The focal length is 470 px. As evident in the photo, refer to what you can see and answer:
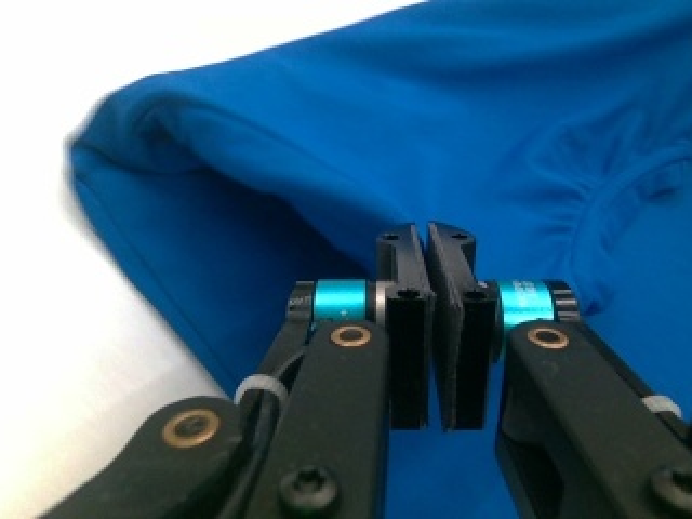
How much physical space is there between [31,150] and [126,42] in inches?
2.58

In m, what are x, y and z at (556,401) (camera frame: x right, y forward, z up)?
(0.027, 0.059, -0.018)

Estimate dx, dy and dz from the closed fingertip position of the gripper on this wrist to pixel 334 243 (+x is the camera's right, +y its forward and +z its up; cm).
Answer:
(-2.2, 4.2, 1.3)

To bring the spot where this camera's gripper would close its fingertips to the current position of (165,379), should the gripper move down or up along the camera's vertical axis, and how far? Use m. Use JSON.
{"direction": "down", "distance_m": 0.027}

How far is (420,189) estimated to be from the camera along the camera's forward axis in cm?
17.3

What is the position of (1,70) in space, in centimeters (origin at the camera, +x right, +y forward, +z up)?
(-12.3, 17.7, 6.8)

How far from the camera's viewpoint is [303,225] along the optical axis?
0.171 m

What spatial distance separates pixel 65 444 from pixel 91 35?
0.158 metres

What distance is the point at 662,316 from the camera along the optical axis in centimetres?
19.8

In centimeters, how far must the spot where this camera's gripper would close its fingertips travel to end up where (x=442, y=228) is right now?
1.6

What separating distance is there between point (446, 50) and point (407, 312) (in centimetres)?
15.2

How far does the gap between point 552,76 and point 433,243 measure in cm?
15.2

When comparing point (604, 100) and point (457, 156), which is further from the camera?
point (604, 100)

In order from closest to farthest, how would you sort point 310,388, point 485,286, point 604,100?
point 310,388 → point 485,286 → point 604,100

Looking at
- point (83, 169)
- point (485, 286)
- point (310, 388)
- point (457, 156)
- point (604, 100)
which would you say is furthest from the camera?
point (604, 100)

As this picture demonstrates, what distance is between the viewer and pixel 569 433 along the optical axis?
5.3 cm

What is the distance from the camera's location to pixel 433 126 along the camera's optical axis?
0.188 meters

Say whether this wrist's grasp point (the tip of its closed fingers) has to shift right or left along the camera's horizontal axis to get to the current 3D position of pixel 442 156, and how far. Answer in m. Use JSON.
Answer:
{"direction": "right", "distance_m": 0.021}

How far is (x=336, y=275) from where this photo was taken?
165 millimetres

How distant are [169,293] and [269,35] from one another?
0.455ft

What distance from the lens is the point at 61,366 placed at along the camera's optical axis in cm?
13.3

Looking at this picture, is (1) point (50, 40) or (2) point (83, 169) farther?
(1) point (50, 40)

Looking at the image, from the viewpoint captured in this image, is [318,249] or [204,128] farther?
[318,249]

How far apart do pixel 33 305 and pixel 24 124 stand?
69mm

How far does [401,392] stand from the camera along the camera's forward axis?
8.7 centimetres

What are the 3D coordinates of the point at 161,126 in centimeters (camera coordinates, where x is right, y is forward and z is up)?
(-5.6, 14.8, 4.1)

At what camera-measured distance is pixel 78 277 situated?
146 millimetres
